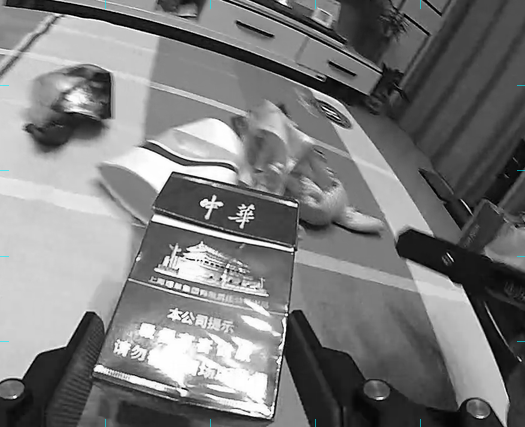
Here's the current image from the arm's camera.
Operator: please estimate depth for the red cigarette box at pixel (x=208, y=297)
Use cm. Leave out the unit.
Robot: 11.2
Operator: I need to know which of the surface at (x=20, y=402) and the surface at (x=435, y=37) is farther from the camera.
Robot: surface at (x=435, y=37)
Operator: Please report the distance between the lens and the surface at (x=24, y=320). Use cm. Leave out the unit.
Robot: 14.6
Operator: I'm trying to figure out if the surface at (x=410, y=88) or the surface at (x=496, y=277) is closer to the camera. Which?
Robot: surface at (x=496, y=277)
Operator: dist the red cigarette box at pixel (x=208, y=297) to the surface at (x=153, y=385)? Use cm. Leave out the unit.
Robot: 3.3
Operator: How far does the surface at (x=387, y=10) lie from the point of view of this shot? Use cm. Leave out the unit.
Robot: 215.2
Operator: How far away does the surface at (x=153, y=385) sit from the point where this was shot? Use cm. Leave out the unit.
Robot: 9.1
